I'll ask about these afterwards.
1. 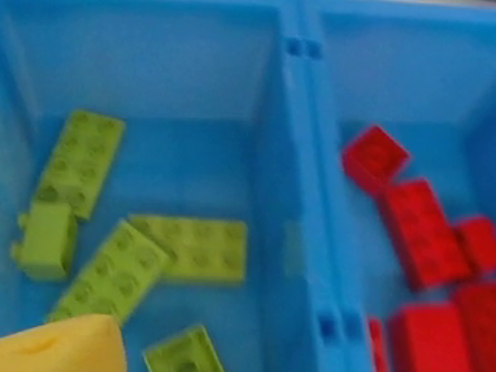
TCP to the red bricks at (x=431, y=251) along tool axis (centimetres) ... 22
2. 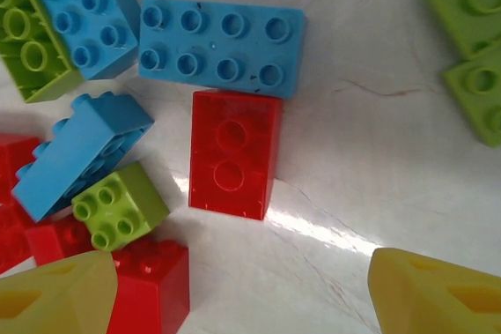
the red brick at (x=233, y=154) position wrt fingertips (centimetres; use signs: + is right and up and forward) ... (0, 1, 5)
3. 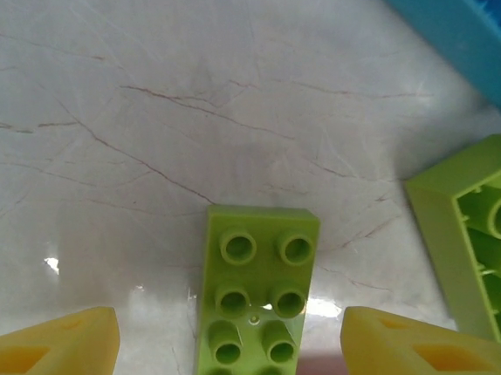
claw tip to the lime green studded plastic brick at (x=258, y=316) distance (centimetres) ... 1
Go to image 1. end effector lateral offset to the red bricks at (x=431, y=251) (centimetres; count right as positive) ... 6
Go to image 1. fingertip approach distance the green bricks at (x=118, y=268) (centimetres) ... 17
